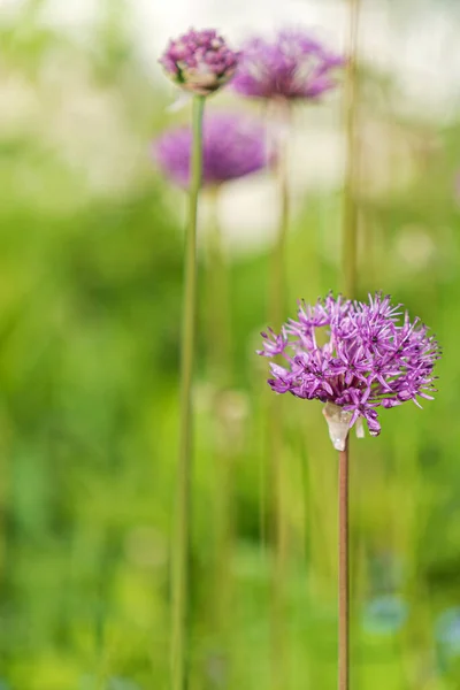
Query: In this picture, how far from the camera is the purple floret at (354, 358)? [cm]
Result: 69.2cm.
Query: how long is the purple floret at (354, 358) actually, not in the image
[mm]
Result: 80mm or so.
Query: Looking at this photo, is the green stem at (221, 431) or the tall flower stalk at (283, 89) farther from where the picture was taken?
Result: That would be the green stem.
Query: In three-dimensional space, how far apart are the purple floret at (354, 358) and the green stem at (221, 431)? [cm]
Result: Roughly 43.9cm in a straight line.
